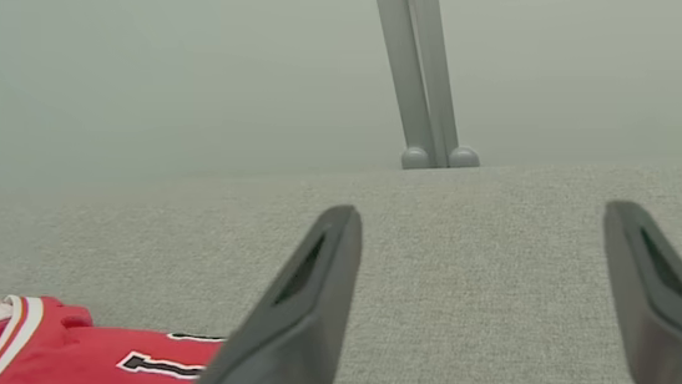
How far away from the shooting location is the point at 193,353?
1.140 ft

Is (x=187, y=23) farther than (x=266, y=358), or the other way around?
(x=187, y=23)

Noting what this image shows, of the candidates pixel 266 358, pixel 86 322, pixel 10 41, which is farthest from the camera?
pixel 10 41

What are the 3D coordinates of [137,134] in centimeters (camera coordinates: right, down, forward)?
(-29.8, -8.7, 98.7)

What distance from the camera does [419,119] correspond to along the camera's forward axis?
2.720 ft

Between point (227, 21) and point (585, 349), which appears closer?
point (585, 349)

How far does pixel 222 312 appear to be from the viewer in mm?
406

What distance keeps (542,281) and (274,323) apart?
0.997 feet

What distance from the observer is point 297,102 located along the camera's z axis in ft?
2.871

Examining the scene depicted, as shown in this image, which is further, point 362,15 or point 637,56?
point 362,15

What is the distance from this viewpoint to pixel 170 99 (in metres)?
0.934

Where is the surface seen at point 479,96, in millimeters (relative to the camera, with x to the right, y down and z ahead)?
(177, -123, 772)

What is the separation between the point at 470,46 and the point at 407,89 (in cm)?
11.0

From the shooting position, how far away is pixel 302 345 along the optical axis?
0.085 m

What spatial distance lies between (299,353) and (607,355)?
0.869 ft

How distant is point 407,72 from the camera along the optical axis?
798 mm

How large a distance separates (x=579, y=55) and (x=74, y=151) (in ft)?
2.556

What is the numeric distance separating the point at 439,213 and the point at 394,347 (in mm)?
136

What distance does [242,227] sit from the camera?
0.497m

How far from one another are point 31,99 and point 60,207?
1.536 feet

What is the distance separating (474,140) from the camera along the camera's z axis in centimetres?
80.9

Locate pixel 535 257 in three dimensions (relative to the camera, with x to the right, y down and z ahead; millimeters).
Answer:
(124, 43, 379)

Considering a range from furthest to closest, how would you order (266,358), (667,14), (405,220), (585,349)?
1. (667,14)
2. (405,220)
3. (585,349)
4. (266,358)
